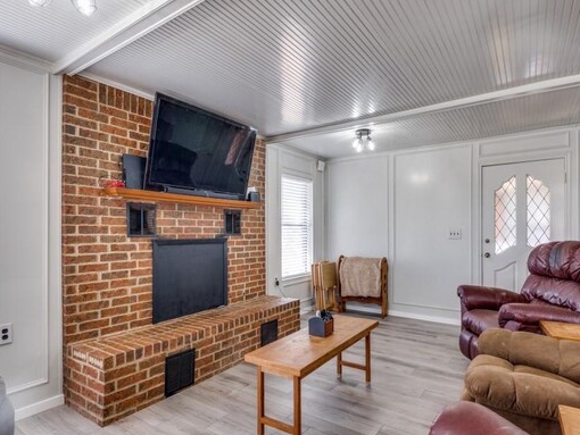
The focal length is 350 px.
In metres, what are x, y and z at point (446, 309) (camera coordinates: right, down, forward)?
(2.01, 1.18, 4.36)

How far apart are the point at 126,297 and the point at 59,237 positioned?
25.6 inches

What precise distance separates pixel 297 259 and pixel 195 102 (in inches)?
100

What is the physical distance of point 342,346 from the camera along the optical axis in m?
2.22

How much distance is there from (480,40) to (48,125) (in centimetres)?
282

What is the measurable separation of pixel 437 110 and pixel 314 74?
1291 mm

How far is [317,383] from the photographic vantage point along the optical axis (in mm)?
2706

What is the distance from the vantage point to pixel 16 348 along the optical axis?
229 cm

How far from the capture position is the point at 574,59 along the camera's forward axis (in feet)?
7.50

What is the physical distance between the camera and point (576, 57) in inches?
88.8

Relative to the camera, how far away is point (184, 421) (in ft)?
7.24

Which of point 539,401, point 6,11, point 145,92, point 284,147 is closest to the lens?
point 539,401

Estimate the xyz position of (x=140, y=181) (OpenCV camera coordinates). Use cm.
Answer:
(-119, -29, 288)

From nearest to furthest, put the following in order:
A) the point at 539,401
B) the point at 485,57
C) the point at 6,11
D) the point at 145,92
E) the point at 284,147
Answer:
the point at 539,401
the point at 6,11
the point at 485,57
the point at 145,92
the point at 284,147

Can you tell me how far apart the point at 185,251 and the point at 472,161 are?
352cm

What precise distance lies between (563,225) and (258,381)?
3662 mm

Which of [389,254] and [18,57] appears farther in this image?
[389,254]

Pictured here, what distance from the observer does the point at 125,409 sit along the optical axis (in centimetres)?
229

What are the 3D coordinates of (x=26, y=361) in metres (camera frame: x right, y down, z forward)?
(-1.71, 0.94, 2.32)

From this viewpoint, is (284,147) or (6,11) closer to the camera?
(6,11)

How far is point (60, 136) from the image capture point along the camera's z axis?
2.52 meters

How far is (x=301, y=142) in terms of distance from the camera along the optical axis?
442 centimetres

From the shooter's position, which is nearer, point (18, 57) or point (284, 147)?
point (18, 57)
